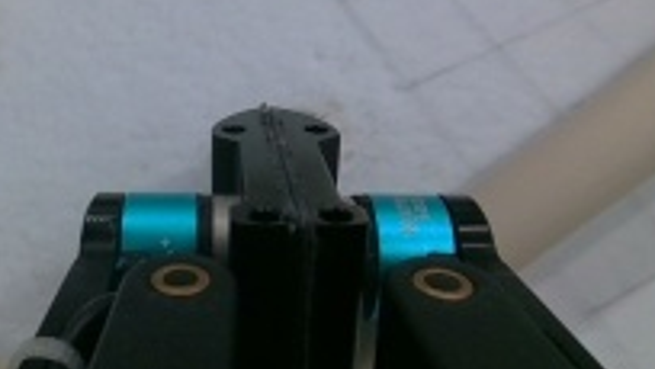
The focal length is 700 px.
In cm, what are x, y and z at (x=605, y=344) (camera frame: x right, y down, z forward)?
(4.0, 2.3, 11.4)

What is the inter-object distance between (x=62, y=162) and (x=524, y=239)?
0.08m

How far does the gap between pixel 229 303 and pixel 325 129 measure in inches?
1.43

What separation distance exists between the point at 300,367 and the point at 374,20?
0.08m

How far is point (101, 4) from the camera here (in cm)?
13.2

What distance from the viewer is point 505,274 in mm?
80

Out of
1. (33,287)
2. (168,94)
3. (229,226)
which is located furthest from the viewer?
(168,94)

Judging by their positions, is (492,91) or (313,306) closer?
(313,306)

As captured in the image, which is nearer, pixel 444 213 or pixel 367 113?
pixel 444 213

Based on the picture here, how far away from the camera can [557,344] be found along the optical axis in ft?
0.23

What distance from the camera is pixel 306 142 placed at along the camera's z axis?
0.294 ft

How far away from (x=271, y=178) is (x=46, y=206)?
5.0 centimetres

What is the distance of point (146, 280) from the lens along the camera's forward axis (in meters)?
0.07

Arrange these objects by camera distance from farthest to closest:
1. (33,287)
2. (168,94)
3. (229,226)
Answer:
(168,94) → (33,287) → (229,226)

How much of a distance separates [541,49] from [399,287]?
8.5 centimetres

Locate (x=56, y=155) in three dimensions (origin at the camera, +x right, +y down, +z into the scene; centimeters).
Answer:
(-4.7, -0.5, 11.5)

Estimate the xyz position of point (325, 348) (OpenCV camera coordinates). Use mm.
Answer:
(-1, 17, 77)

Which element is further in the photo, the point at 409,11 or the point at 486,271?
the point at 409,11

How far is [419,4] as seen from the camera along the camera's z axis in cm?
14.2

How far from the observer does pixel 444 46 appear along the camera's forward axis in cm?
13.8

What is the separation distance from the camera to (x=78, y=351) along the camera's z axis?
0.06m

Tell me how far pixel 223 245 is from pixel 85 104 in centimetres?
5.9

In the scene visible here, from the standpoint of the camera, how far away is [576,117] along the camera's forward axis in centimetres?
13.3
